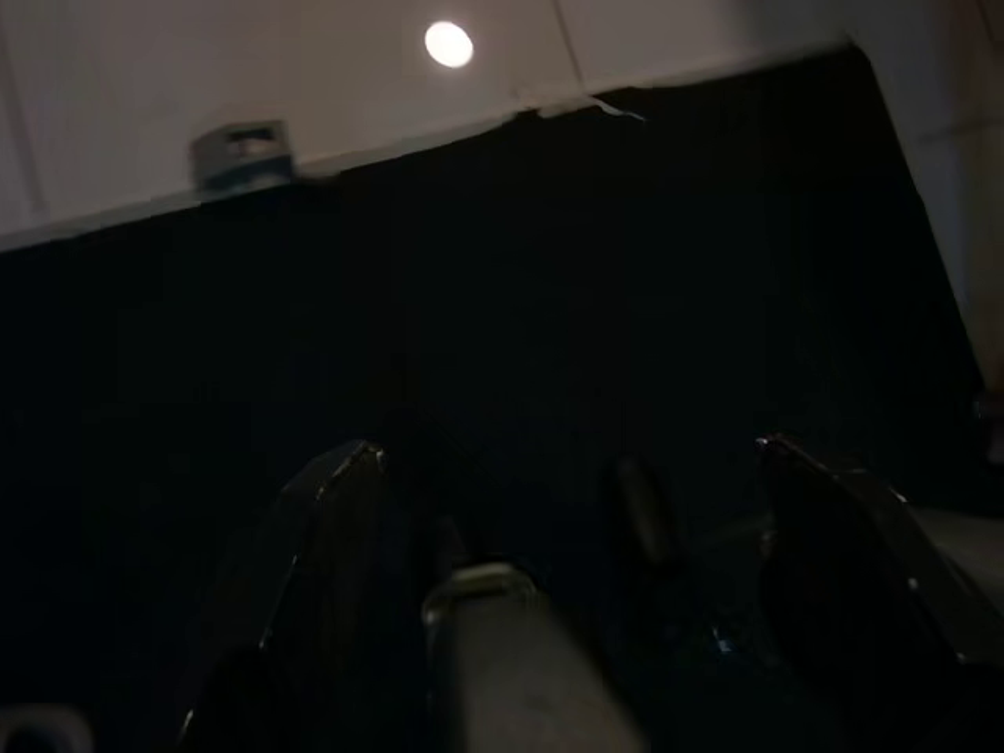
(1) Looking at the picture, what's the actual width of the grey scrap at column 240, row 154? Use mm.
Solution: 69mm.
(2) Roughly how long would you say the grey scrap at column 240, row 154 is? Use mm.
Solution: 103mm.
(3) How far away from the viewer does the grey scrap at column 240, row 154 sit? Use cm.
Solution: 64.4cm.
